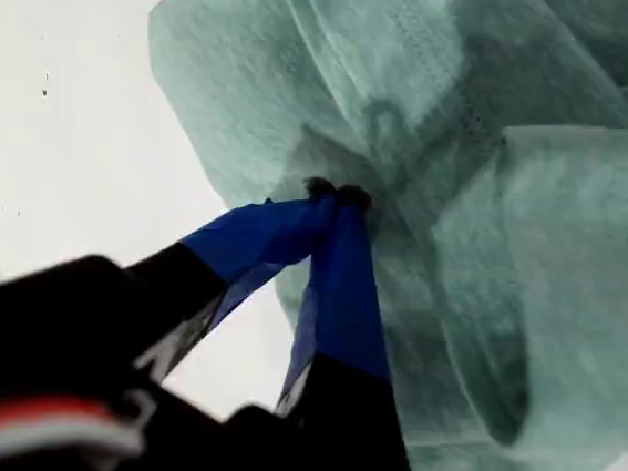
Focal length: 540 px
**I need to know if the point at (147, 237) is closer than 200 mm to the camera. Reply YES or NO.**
NO

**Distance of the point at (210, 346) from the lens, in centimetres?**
Its depth is about 23.8 cm.

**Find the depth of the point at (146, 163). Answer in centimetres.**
Maybe 23.7 cm.

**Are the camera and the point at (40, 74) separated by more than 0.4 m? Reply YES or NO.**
NO

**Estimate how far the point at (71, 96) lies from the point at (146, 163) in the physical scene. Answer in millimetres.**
Looks like 55 mm.

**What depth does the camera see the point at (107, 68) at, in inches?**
Close to 9.4 in.

